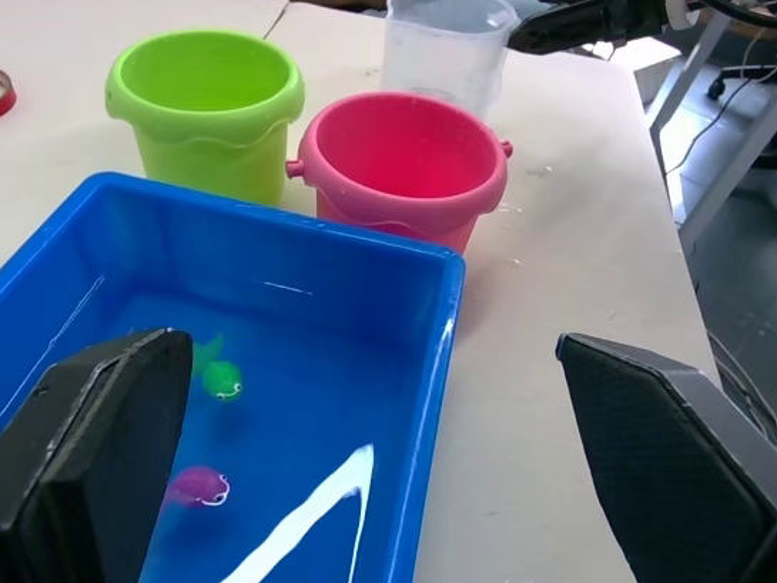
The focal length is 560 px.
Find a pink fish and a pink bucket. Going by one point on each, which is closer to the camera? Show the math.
Pink fish: at (198, 486), depth ≈ 23.0 cm
Pink bucket: at (398, 164), depth ≈ 35.3 cm
Comparison: 23.0 < 35.3
Answer: pink fish
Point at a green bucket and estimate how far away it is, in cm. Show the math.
Location: (220, 130)
Opposite edges: (107, 85), (286, 127)
Apparent size = √((286 - 107)² + (127 - 85)²) = 184 px
True size ≈ 9.5 cm
Depth = focal length · true size / apparent size = 560 · 9.5 / 184 = 28.9 cm
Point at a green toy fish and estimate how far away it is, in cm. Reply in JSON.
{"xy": [220, 378], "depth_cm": 26.4}
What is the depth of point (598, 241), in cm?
41.5
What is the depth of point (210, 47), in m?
0.351
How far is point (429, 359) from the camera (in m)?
0.221
